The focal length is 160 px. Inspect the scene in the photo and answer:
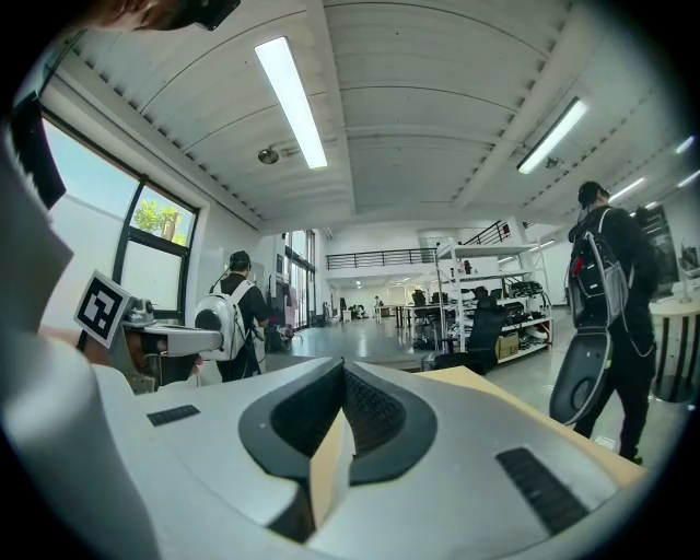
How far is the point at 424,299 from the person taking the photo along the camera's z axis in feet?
15.42

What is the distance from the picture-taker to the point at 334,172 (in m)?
1.97

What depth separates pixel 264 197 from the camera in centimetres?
232.8

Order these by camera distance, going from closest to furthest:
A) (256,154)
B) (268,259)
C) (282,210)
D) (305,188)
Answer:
(256,154) < (305,188) < (282,210) < (268,259)

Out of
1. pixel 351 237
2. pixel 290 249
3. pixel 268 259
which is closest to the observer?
pixel 268 259

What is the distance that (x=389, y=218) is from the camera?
8.873 ft

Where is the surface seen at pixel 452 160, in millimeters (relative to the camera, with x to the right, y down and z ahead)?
(1381, -1540, 1664)

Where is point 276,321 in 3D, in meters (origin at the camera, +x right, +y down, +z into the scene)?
(-1.375, 0.844, 3.028)

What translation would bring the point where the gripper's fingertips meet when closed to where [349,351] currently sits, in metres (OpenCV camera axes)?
(0.061, 1.303, 2.771)

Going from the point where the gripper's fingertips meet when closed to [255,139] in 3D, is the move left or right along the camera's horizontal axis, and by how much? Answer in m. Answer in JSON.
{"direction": "left", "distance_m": 0.958}

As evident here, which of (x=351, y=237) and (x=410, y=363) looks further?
(x=351, y=237)

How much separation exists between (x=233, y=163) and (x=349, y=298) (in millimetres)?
4176

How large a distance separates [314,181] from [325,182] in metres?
0.16

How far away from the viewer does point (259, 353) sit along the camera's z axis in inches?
86.36

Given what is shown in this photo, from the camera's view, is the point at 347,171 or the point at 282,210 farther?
the point at 282,210

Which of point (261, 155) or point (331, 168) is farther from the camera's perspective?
point (331, 168)

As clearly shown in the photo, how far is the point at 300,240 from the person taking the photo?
4558 millimetres

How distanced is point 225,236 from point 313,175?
1.60 meters

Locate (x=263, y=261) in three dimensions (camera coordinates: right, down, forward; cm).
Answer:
(-169.2, -32.5, 312.8)

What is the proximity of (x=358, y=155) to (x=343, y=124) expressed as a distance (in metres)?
0.61

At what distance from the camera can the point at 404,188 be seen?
2.33 m

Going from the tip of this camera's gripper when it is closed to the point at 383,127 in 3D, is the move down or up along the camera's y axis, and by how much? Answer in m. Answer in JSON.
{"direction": "up", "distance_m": 1.581}

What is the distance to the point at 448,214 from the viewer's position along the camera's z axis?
2621 millimetres

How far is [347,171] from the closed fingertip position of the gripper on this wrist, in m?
2.10

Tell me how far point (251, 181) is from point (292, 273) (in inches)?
104.34

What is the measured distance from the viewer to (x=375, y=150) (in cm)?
163.3

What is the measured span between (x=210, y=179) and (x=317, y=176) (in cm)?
149.3
